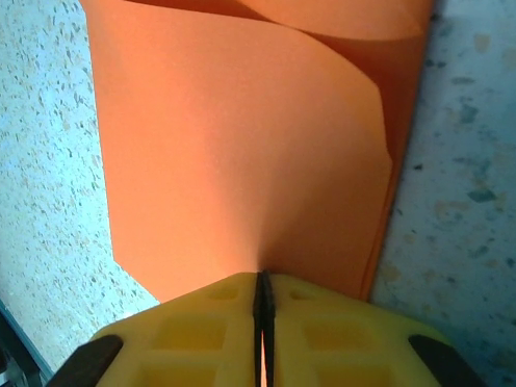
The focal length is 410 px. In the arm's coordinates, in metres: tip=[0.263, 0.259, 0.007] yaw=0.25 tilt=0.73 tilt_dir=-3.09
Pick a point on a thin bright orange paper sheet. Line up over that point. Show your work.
Thin bright orange paper sheet: at (258, 17)
Going straight down, the gripper lands at: (268, 289)
Gap right in the image ≈ 0.000 m
Gap up in the image ≈ 0.060 m
Image right, in the arm's axes = (cos(yaw), sin(yaw)) = (cos(0.25), sin(0.25)) = (0.969, 0.247)
Image up, in the arm's axes = (-sin(yaw), cos(yaw)) = (-0.247, 0.969)
Move = gap right × image right + gap up × image up = 0.000 × (0.969, 0.247) + 0.060 × (-0.247, 0.969) = (-0.015, 0.058) m
New position = tip + move = (0.263, 0.259) + (-0.015, 0.058) = (0.248, 0.317) m
Length of the move = √((-0.015)² + 0.058²) = 0.060 m
Lined up to begin with (within 0.02 m)? 0.060 ≥ 0.02, so no
